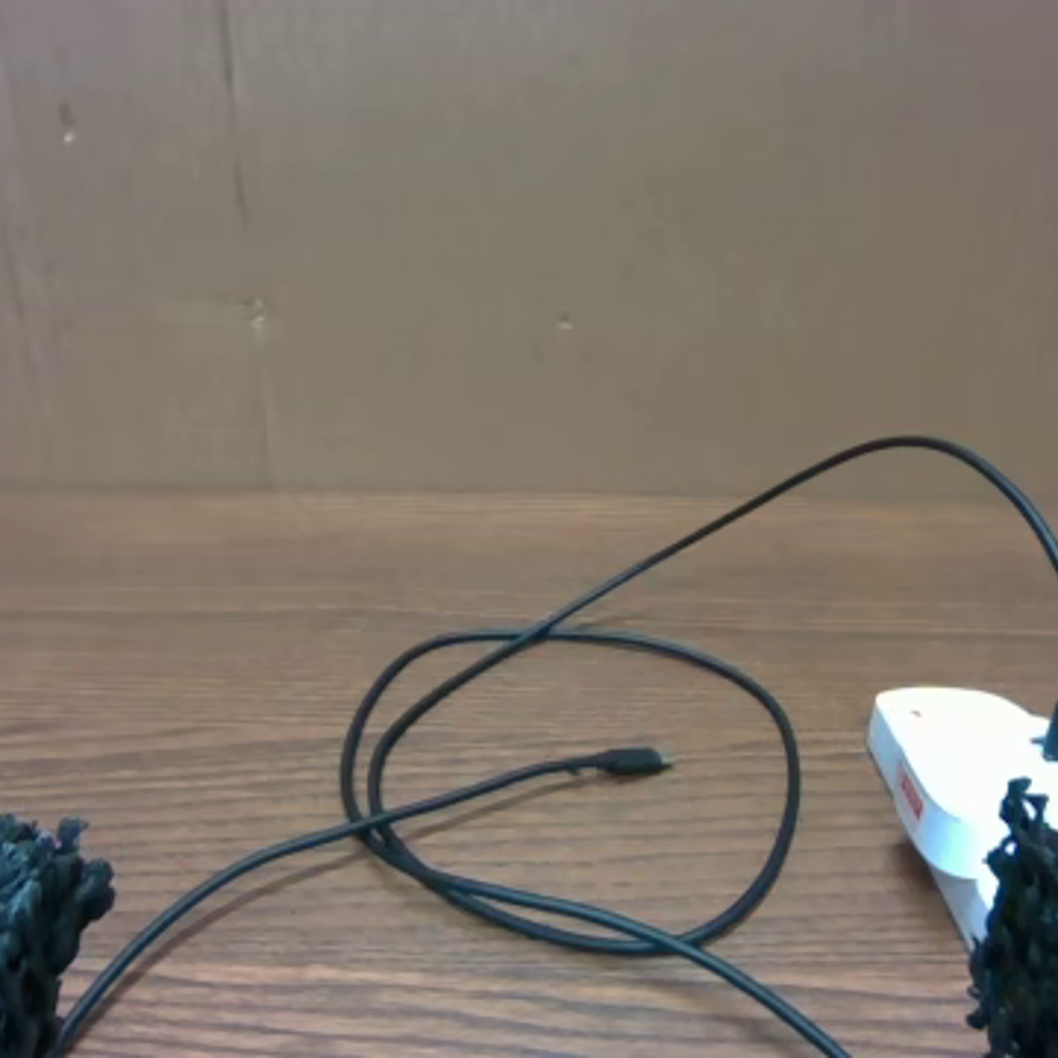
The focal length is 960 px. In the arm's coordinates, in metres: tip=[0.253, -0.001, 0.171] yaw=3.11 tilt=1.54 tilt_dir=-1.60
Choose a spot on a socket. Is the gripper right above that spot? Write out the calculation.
Socket: at (985, 771)
Where the gripper would land: below the picture
Gap right in the picture ≈ 0.144 m
Gap up in the picture ≈ 0.171 m
Picture right, in the arm's axes = (cos(yaw), sin(yaw)) = (cos(3.11), sin(3.11)) = (-1.000, 0.032)
Picture up, in the arm's axes = (-sin(yaw), cos(yaw)) = (-0.032, -1.000)
Move = gap right × picture right + gap up × picture up = 0.144 × (-1.000, 0.032) + 0.171 × (-0.032, -1.000) = (-0.149, -0.166) m
Goal = tip + move = (0.253, -0.001) + (-0.149, -0.166) = (0.104, -0.167) m
Distance to move = √((-0.149)² + (-0.166)²) = 0.223 m
Lined up (within 0.02 m)? 0.223 ≥ 0.02, so no
